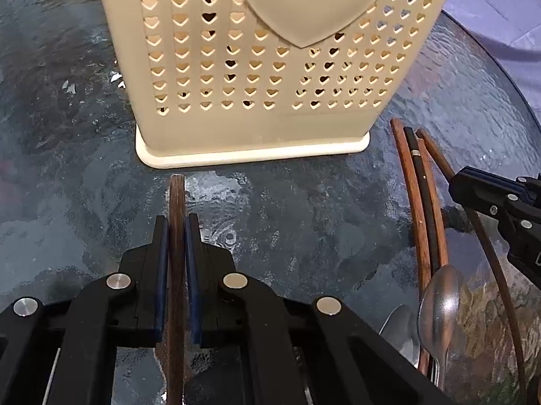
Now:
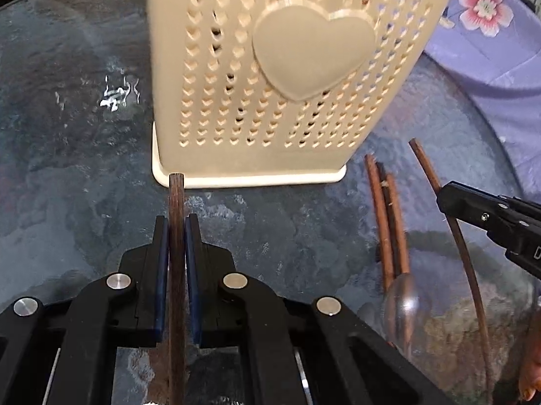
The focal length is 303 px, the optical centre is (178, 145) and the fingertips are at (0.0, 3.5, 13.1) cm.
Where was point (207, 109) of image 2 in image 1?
[184, 64]
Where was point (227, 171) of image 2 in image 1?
[224, 143]
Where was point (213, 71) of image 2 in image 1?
[182, 9]
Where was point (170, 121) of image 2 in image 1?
[140, 83]
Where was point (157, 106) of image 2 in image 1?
[121, 65]
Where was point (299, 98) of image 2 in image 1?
[305, 43]
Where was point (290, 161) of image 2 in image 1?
[303, 127]
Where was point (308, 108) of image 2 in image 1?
[318, 56]
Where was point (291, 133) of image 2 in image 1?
[299, 91]
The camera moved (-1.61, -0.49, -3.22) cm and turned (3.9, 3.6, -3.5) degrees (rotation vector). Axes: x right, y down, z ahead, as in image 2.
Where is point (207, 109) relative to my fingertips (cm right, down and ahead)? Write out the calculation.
Match in image 1: (184, 64)
Lens distortion: small
Corrected for the turn = (184, 64) rotated by (-3.9, -3.6, 3.5) degrees = (169, 86)
Disparity in x = 169 - 207 = -38 px
Pixels from centre = 169 - 178 = -9 px
Depth = (focal length * move right - pixels from centre * move ahead) / disparity = (303 * (-1.61) - (-9) * (-3.22)) / (-38) = (-487.83 - 28.98) / (-38) = -516.81 / (-38) = 13.6 cm
Right of the camera = (x - centre x) * depth / focal length = (207 - 178) * 13.6 / 303 = 1.3 cm
Down from the camera = (y - centre y) * depth / focal length = (109 - 145) * 13.6 / 303 = -1.6 cm
Offset = (right, down, depth) - fingertips = (1.3, -1.6, 13.6) - (0.0, 3.5, 13.1) = (1.3, -5.1, 0.5) cm
If I closed now, would that point be between the fingertips? no
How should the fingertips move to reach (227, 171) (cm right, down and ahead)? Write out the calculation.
Match in image 1: (224, 143)
Lens distortion: small
Corrected for the turn = (224, 143) rotated by (-3.9, -3.6, 3.5) degrees = (204, 166)
Disparity in x = 204 - 227 = -23 px
Pixels from centre = 204 - 178 = 26 px
Depth = (focal length * move right - pixels from centre * move ahead) / disparity = (303 * (-1.61) - 26 * (-3.22)) / (-23) = (-487.83 - (-83.72)) / (-23) = -404.11 / (-23) = 17.6 cm
Right of the camera = (x - centre x) * depth / focal length = (227 - 178) * 17.6 / 303 = 2.8 cm
Down from the camera = (y - centre y) * depth / focal length = (171 - 145) * 17.6 / 303 = 1.5 cm
Offset = (right, down, depth) - fingertips = (2.8, 1.5, 17.6) - (0.0, 3.5, 13.1) = (2.8, -2.0, 4.5) cm
If I closed now, would that point be between the fingertips? no
